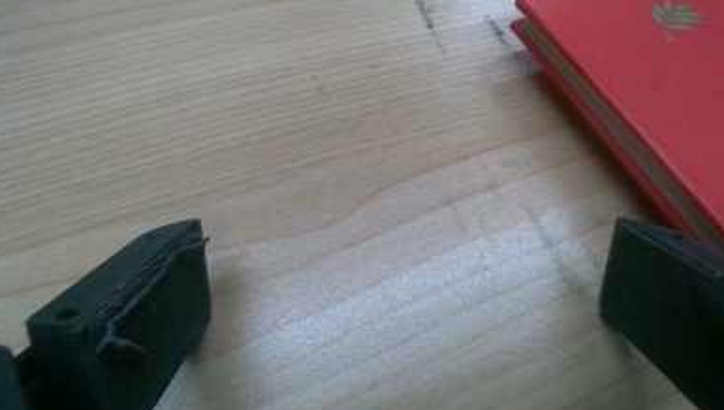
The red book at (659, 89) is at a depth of 9.9 cm.
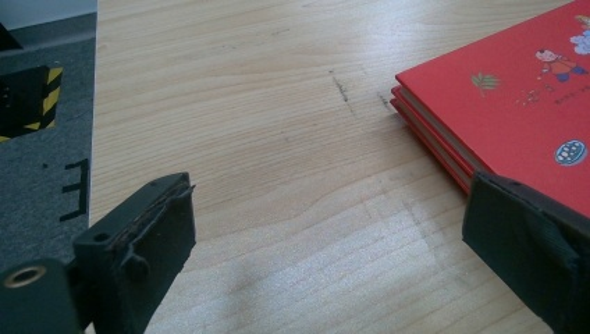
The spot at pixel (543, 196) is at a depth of 7.3 cm.
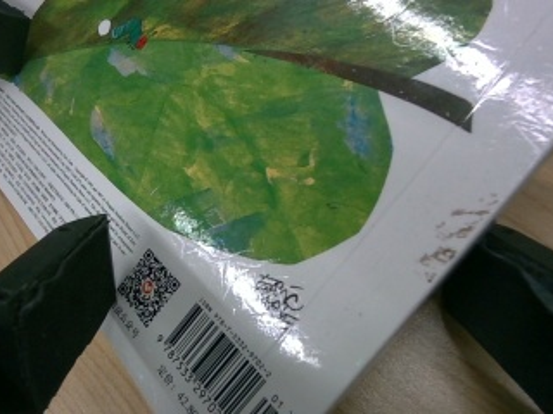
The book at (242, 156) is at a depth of 8.7 cm.
